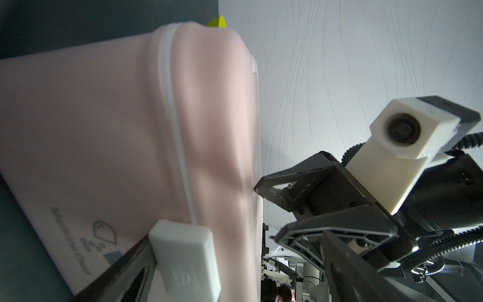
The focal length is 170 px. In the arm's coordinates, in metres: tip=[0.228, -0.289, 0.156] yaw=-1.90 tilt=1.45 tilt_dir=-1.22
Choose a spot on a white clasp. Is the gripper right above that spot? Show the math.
White clasp: pixel (188, 250)
Spot straight below the gripper: (111, 236)
Offset right in the image: about -0.016 m (measured in the arm's xy plane; from this camera angle, the point appears right of the landing spot)
Offset up in the image: about 0.000 m
Image right, in the arm's axes = (cos(yaw), sin(yaw)) = (cos(-1.90), sin(-1.90)) = (-0.323, -0.946)
Image up, in the arm's axes = (-sin(yaw), cos(yaw)) = (0.946, -0.323)
Move = offset right * image right + offset up * image up = -0.016 * (-0.323, -0.946) + 0.000 * (0.946, -0.323) = (0.005, 0.015) m
Goal = tip + move = (0.228, -0.289) + (0.005, 0.015) = (0.233, -0.274) m
Length of the move = sqrt(0.005^2 + 0.015^2) = 0.016 m
Lined up (within 0.02 m)? 0.016 < 0.02, so yes
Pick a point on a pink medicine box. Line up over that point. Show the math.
Pink medicine box: pixel (104, 117)
Spot straight below the gripper: (111, 236)
Offset right in the image: about -0.042 m
Offset up in the image: about 0.058 m
Image right, in the arm's axes = (cos(yaw), sin(yaw)) = (cos(-1.90), sin(-1.90)) = (-0.323, -0.946)
Image up, in the arm's axes = (-sin(yaw), cos(yaw)) = (0.946, -0.323)
Move = offset right * image right + offset up * image up = -0.042 * (-0.323, -0.946) + 0.058 * (0.946, -0.323) = (0.068, 0.021) m
Goal = tip + move = (0.228, -0.289) + (0.068, 0.021) = (0.296, -0.268) m
Length of the move = sqrt(0.068^2 + 0.021^2) = 0.071 m
Already lined up (within 0.02 m)? 0.071 >= 0.02, so no
